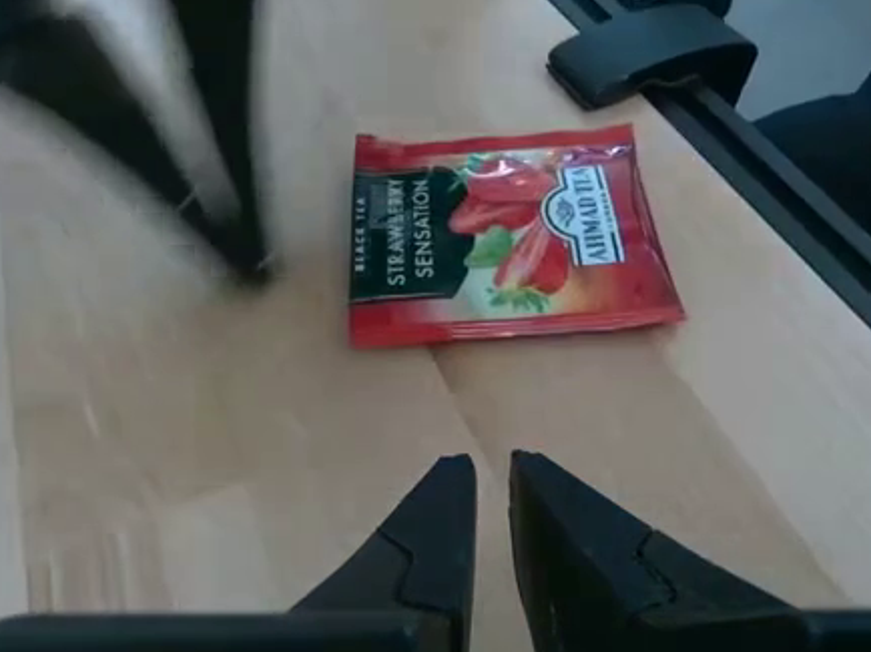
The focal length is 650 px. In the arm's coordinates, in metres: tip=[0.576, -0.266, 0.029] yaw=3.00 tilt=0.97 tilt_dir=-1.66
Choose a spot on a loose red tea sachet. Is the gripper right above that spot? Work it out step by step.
Loose red tea sachet: pixel (504, 233)
Where the gripper would land: (485, 522)
Gap right in the picture ≈ 0.009 m
Gap up in the picture ≈ 0.074 m
Picture right, in the arm's axes = (cos(yaw), sin(yaw)) = (cos(3.00), sin(3.00)) = (-0.990, 0.141)
Picture up, in the arm's axes = (-sin(yaw), cos(yaw)) = (-0.141, -0.990)
Move = gap right × picture right + gap up × picture up = 0.009 × (-0.990, 0.141) + 0.074 × (-0.141, -0.990) = (-0.019, -0.072) m
Target = tip + move = (0.576, -0.266) + (-0.019, -0.072) = (0.557, -0.338) m
Length of the move = √((-0.019)² + (-0.072)²) = 0.074 m
Lined up (within 0.02 m)? 0.074 ≥ 0.02, so no
